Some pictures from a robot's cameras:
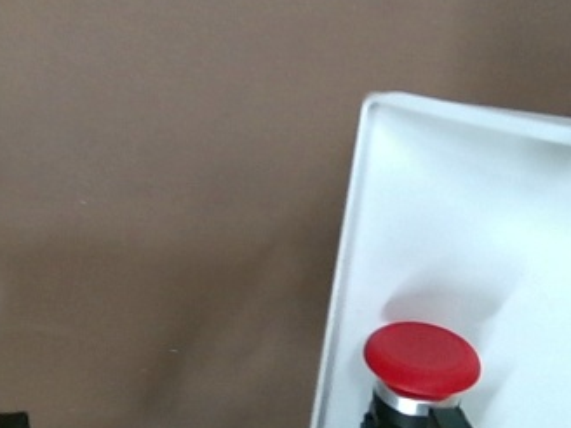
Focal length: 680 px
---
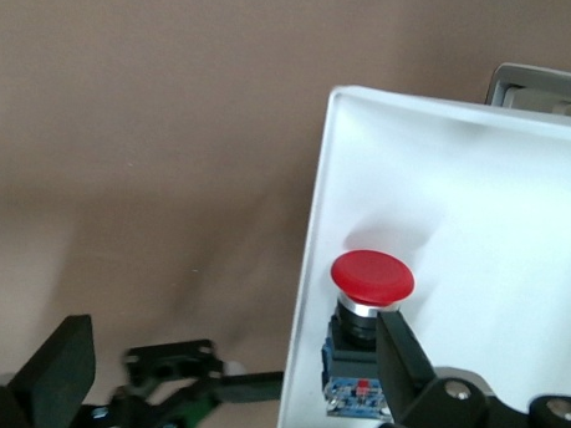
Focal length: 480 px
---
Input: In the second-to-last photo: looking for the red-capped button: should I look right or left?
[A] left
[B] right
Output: B
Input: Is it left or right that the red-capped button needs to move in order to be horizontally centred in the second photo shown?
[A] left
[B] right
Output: A
